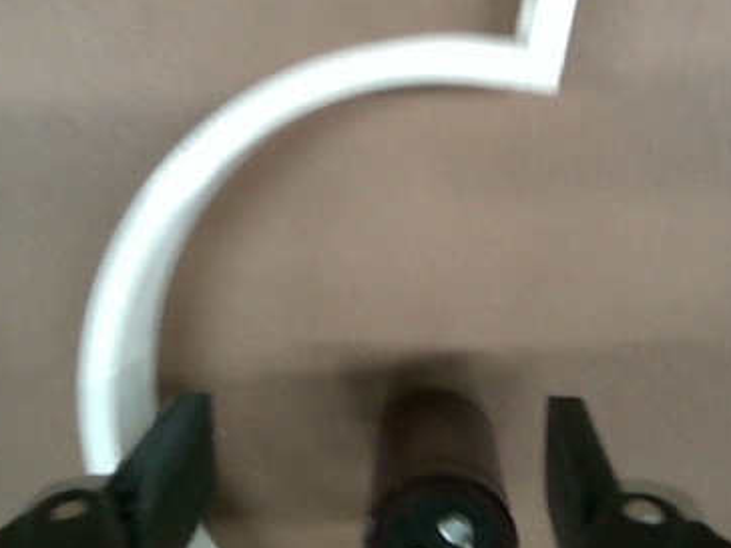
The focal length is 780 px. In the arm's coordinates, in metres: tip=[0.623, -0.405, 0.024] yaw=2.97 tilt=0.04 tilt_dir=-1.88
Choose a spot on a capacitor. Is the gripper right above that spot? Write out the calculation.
Capacitor: at (440, 544)
Spot straight below the gripper: (377, 457)
Offset right in the picture ≈ 0.013 m
Offset up in the picture ≈ -0.004 m
Picture right, in the arm's axes = (cos(yaw), sin(yaw)) = (cos(2.97), sin(2.97)) = (-0.985, 0.171)
Picture up, in the arm's axes = (-sin(yaw), cos(yaw)) = (-0.171, -0.985)
Move = offset right * picture right + offset up * picture up = 0.013 * (-0.985, 0.171) + (-0.004) * (-0.171, -0.985) = (-0.012, 0.006) m
Goal = tip + move = (0.623, -0.405) + (-0.012, 0.006) = (0.611, -0.399) m
Distance to move = sqrt((-0.012)^2 + 0.006^2) = 0.013 m
Lined up (within 0.02 m)? 0.013 < 0.02, so yes
